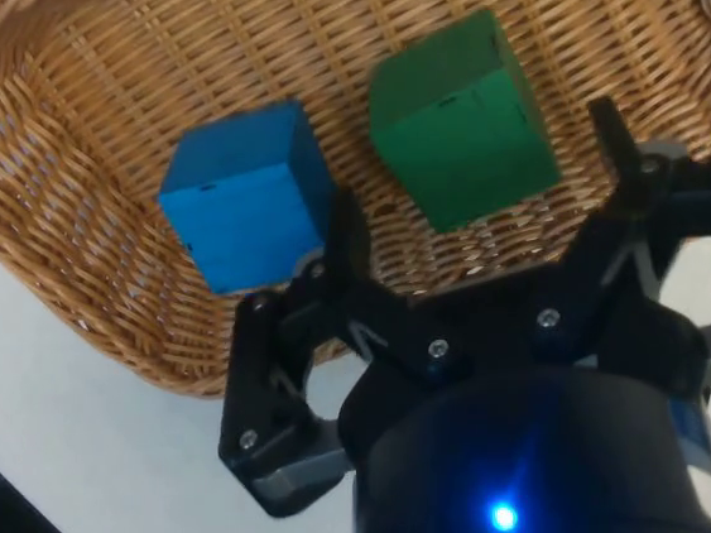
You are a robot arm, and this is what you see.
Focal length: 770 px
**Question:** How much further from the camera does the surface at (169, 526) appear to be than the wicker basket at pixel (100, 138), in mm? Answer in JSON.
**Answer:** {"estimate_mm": 202}

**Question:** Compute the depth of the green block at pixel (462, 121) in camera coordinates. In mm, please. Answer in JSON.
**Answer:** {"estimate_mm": 257}

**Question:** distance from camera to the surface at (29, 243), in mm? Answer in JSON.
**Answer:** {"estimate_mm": 303}

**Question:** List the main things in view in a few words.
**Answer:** Wicker basket, blue block, green block, black gripper, white surface.

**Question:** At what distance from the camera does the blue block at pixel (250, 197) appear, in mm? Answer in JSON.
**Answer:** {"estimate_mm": 274}

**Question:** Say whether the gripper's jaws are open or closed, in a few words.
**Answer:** The jaws are open.

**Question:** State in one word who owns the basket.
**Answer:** Unknown

